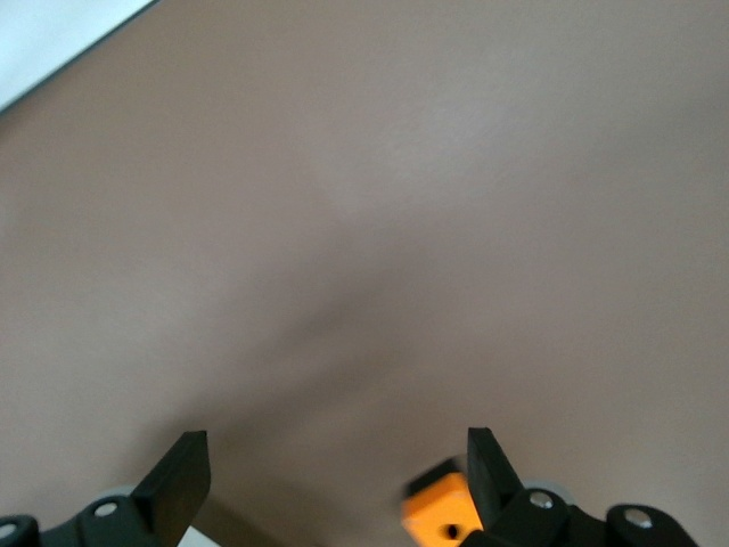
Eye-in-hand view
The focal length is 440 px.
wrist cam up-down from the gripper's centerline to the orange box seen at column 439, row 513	down 23.8 cm
